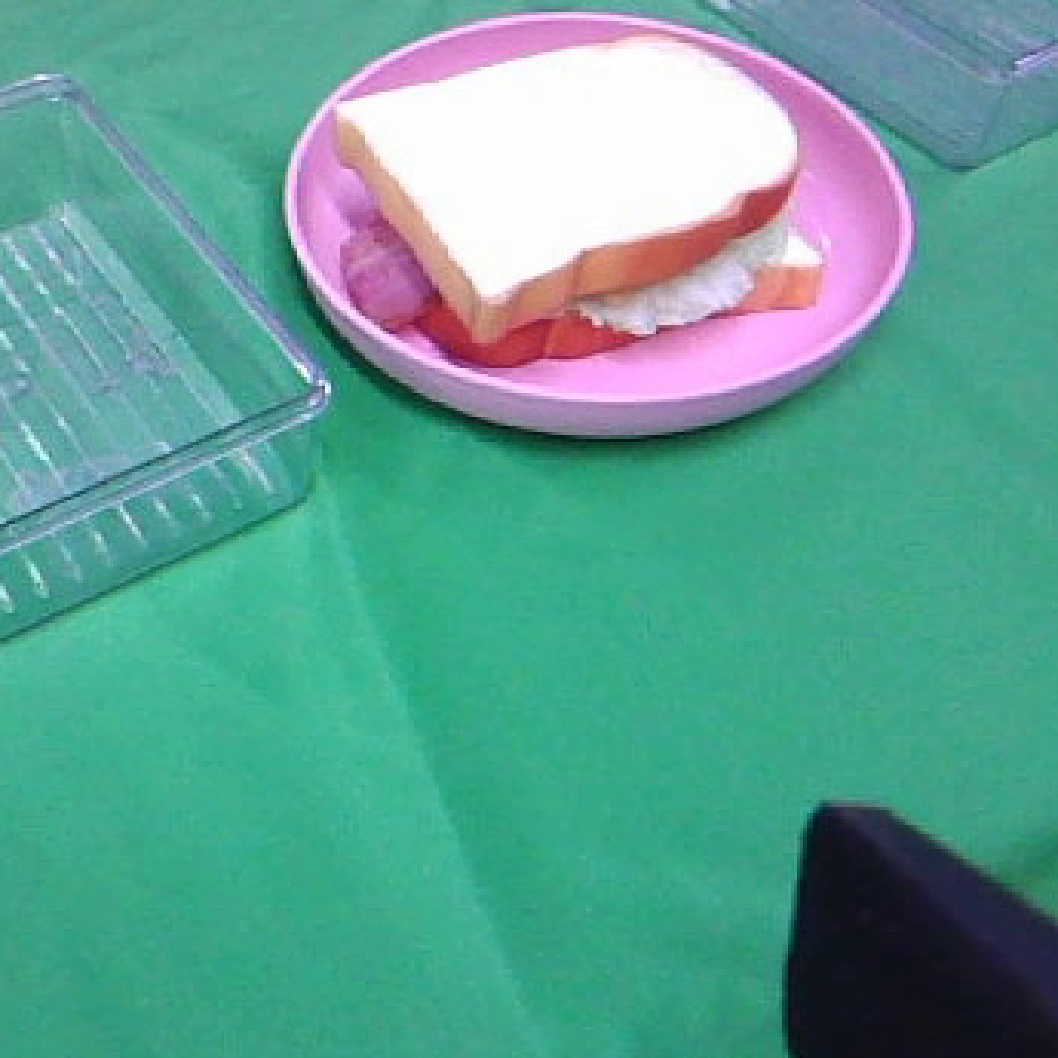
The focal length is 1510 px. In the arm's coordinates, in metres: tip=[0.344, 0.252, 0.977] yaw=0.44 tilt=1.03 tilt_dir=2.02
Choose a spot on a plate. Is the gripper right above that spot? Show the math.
Plate: pixel (841, 308)
Spot straight below the gripper: below the image
Offset right in the image: about 0.179 m
Offset up in the image: about 0.319 m
Image right, in the arm's axes = (cos(yaw), sin(yaw)) = (cos(0.44), sin(0.44)) = (0.905, 0.426)
Image up, in the arm's axes = (-sin(yaw), cos(yaw)) = (-0.426, 0.905)
Move = offset right * image right + offset up * image up = 0.179 * (0.905, 0.426) + 0.319 * (-0.426, 0.905) = (0.026, 0.365) m
Goal = tip + move = (0.344, 0.252) + (0.026, 0.365) = (0.370, 0.617) m
Length of the move = sqrt(0.026^2 + 0.365^2) = 0.366 m
Lined up (within 0.02 m)? 0.366 >= 0.02, so no
